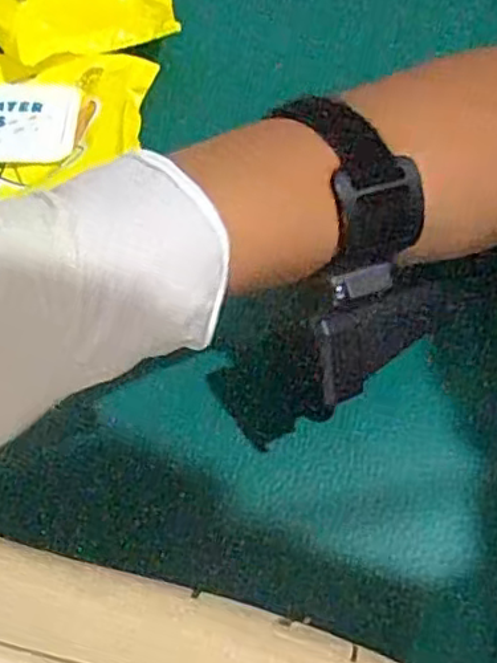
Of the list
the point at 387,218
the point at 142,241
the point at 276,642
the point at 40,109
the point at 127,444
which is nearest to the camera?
the point at 276,642

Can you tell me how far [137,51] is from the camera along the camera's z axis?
0.412 m

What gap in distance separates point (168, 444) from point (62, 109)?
19.1 cm

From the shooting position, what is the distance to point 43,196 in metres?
0.216

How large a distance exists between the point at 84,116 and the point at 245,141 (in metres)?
0.150

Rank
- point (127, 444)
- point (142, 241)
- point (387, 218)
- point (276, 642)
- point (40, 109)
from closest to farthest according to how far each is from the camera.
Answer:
point (276, 642)
point (142, 241)
point (387, 218)
point (127, 444)
point (40, 109)

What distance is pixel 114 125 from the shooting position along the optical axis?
0.376m

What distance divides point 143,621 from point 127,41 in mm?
321

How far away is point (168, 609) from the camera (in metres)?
0.185

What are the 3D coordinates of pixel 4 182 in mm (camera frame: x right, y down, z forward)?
(-118, -72, 356)

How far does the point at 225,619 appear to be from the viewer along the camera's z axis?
0.181 m

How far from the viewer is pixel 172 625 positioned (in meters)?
0.183

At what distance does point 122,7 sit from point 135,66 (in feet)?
0.115

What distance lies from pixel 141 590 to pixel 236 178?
0.447ft

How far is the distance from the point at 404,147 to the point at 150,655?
0.237m

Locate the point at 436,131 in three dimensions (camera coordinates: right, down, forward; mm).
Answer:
(81, -86, 323)

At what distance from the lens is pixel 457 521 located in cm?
31.2

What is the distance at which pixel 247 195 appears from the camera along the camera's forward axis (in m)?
0.251

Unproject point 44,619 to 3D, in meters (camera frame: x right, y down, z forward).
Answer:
(-0.053, 0.075, 0.192)

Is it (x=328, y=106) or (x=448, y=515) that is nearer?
(x=328, y=106)

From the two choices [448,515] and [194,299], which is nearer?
[194,299]

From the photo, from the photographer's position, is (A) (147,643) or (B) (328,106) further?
(B) (328,106)

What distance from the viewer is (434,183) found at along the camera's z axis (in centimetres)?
33.6
